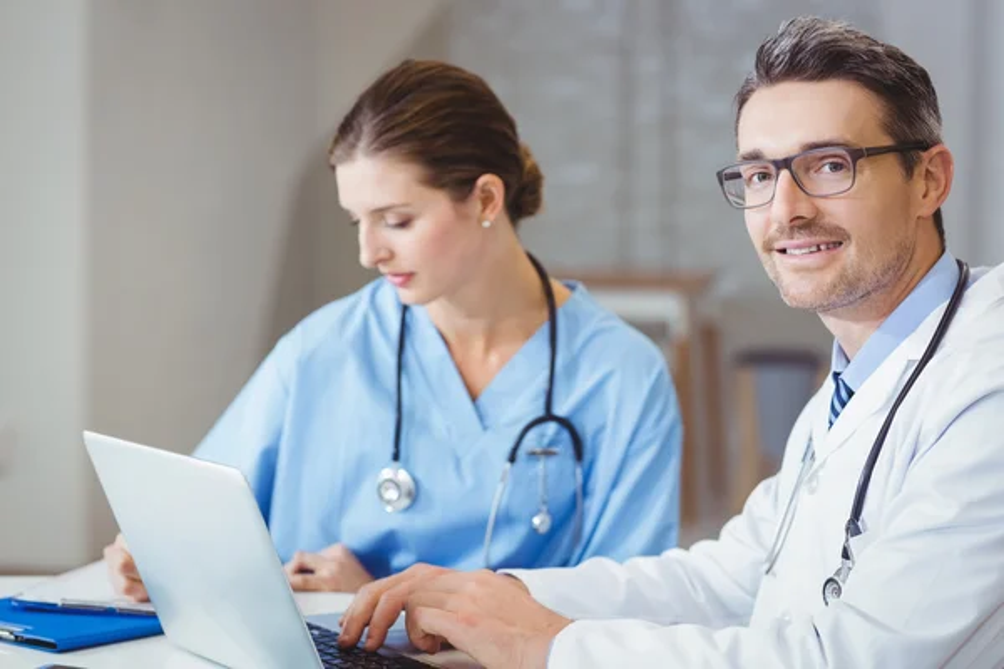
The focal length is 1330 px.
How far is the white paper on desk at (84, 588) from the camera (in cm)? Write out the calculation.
Edges: (13, 596), (153, 607)
Real size ≈ 15.2 cm
Size in pixels = √((153 - 13)² + (607 - 596)²) = 140 px
Distance = focal length × real size / size in pixels = 1330 × 15.2 / 140 = 144.4 cm
